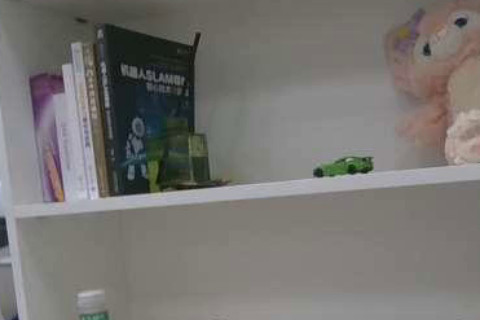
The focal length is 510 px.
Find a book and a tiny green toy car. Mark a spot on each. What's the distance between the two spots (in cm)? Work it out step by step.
Book: pixel (146, 70), depth ≈ 82.1 cm
Tiny green toy car: pixel (347, 165), depth ≈ 65.5 cm
Gap in the image plane ≈ 35.6 cm
Depth gap = 82.1 - 65.5 = 16.6 cm
Total distance = sqrt(gap in the image plane^2 + depth gap^2) = sqrt(35.6^2 + 16.6^2) = 39.3 cm
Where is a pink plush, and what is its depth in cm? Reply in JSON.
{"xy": [457, 57], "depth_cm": 68.6}
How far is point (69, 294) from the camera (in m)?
0.863
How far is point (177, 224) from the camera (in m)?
0.963
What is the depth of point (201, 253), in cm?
95.3
